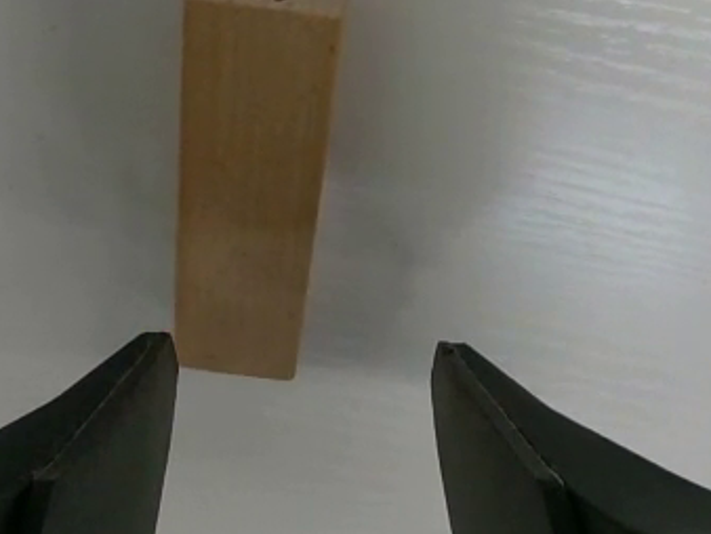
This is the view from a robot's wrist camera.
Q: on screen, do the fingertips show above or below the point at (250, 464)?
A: above
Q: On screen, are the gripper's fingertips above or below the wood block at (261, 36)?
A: below
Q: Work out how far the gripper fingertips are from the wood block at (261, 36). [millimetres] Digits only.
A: 57
